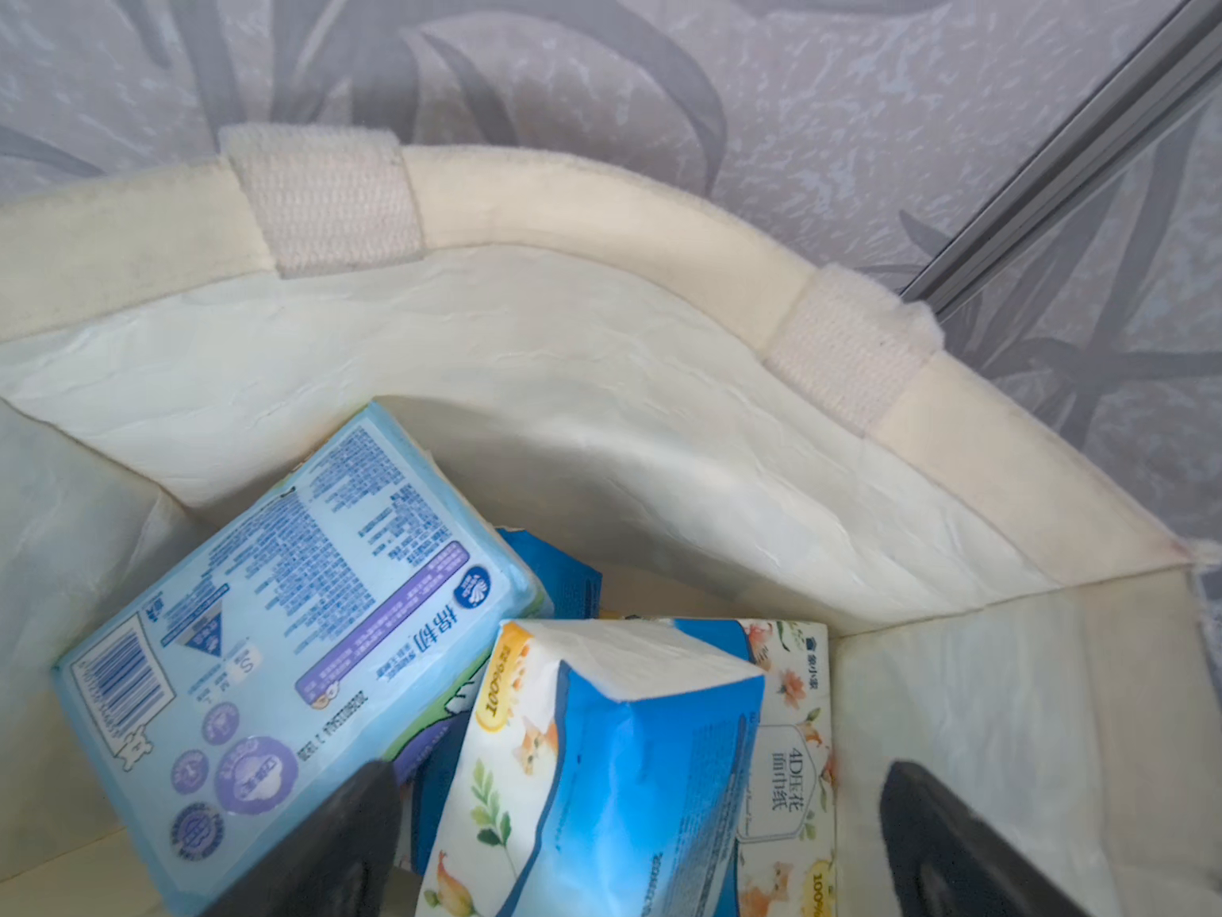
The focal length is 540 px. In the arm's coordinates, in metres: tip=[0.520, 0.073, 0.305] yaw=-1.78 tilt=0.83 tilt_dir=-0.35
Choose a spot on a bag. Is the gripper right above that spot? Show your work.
Bag: at (678, 398)
Where the gripper would land: (607, 751)
Error right in the picture ~ 0.026 m
Error up in the picture ~ 0.113 m
Picture right, in the arm's axes = (cos(yaw), sin(yaw)) = (cos(-1.78), sin(-1.78)) = (-0.208, -0.978)
Picture up, in the arm's axes = (-sin(yaw), cos(yaw)) = (0.978, -0.208)
Move = error right * picture right + error up * picture up = 0.026 * (-0.208, -0.978) + 0.113 * (0.978, -0.208) = (0.105, -0.049) m
New position = tip + move = (0.520, 0.073) + (0.105, -0.049) = (0.625, 0.024) m
Distance to move = sqrt(0.105**2 + (-0.049)**2) = 0.116 m
Lined up (within 0.02 m)? 0.116 >= 0.02, so no
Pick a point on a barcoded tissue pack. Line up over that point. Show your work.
Barcoded tissue pack: at (286, 663)
Where the gripper would land: (607, 751)
Error right in the picture ~ -0.101 m
Error up in the picture ~ 0.022 m
Picture right, in the arm's axes = (cos(yaw), sin(yaw)) = (cos(-1.78), sin(-1.78)) = (-0.208, -0.978)
Picture up, in the arm's axes = (-sin(yaw), cos(yaw)) = (0.978, -0.208)
Move = error right * picture right + error up * picture up = -0.101 * (-0.208, -0.978) + 0.022 * (0.978, -0.208) = (0.043, 0.094) m
New position = tip + move = (0.520, 0.073) + (0.043, 0.094) = (0.563, 0.167) m
Distance to move = sqrt(0.043**2 + 0.094**2) = 0.103 m
Lined up already (within 0.02 m)? 0.103 >= 0.02, so no
